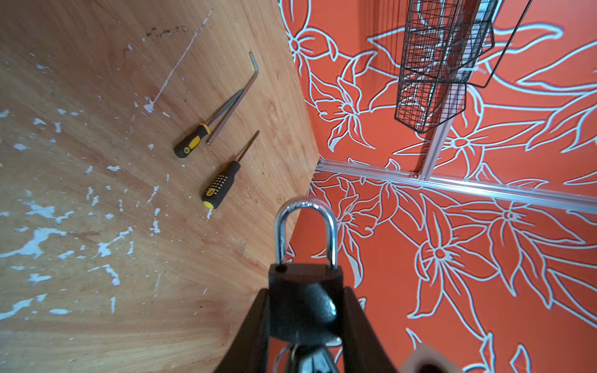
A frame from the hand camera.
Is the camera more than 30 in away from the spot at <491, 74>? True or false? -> False
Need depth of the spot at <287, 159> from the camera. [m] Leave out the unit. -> 0.60
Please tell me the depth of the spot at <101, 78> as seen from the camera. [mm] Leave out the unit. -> 210
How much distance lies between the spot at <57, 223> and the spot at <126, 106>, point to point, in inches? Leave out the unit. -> 5
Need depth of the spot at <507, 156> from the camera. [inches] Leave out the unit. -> 23
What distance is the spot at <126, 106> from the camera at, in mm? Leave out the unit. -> 232
